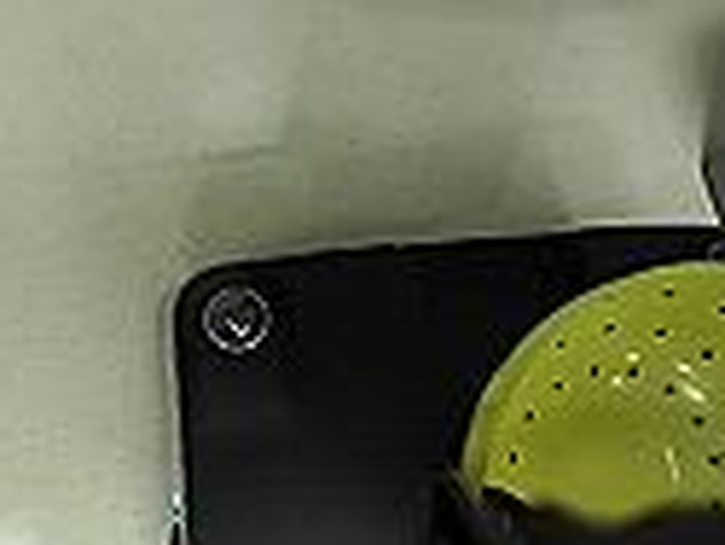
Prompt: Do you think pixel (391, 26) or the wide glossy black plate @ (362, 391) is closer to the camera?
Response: The wide glossy black plate @ (362, 391).

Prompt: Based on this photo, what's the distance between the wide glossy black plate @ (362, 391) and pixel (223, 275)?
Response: Approximately 15.8 cm.

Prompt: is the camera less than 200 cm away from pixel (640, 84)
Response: Yep.

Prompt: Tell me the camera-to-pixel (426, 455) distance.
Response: Approximately 45.5 cm.

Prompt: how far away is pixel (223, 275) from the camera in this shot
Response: Approximately 45.9 cm.

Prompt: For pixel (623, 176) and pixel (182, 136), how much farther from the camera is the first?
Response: Approximately 18.0 cm.

